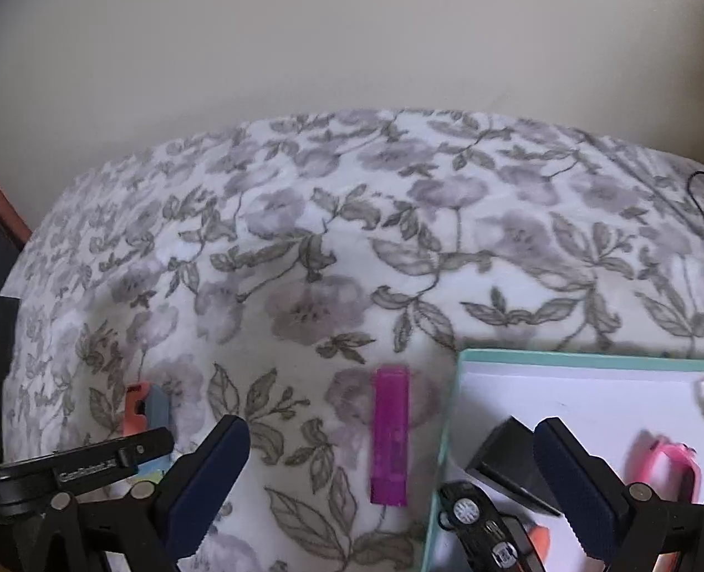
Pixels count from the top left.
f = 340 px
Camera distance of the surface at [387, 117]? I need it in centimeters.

37.2 cm

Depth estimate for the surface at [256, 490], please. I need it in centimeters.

17.6 cm

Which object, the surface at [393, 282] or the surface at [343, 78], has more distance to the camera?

the surface at [343, 78]

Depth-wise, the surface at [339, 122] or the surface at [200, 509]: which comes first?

the surface at [200, 509]

